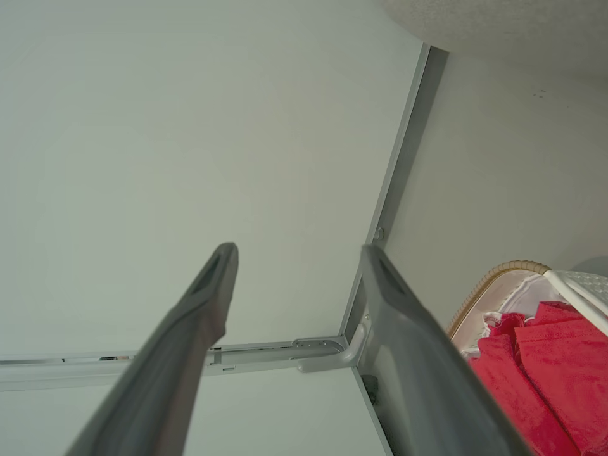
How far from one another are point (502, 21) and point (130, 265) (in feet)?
2.642

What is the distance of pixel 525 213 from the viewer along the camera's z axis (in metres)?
0.512

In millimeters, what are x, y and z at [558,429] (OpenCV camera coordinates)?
(263, 209, 323)

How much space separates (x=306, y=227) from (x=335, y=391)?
18.04 inches

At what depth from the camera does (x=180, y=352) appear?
0.070 m

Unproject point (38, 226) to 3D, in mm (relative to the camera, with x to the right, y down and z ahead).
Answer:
(-577, -3, 638)

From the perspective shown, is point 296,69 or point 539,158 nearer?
point 539,158

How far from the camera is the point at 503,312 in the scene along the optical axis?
1.410ft

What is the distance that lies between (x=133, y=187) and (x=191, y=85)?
0.823ft

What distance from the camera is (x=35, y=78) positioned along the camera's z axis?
1.684ft

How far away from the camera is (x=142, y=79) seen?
1.843 feet

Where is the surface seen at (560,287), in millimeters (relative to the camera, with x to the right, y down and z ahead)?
(242, 56, 300)

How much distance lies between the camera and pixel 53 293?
2.391 feet

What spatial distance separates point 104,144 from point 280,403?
0.735 meters

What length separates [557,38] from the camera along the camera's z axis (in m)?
0.210

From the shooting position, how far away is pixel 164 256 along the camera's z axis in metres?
0.754

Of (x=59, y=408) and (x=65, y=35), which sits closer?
(x=65, y=35)

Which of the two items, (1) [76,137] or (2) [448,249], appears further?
(2) [448,249]

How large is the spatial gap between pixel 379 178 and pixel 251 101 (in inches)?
14.10

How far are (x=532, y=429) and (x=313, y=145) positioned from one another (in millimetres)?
589

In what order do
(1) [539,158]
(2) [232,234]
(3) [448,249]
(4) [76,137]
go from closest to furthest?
(1) [539,158]
(4) [76,137]
(3) [448,249]
(2) [232,234]

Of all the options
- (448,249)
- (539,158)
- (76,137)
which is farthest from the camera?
(448,249)

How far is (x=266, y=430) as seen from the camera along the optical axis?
0.734 m
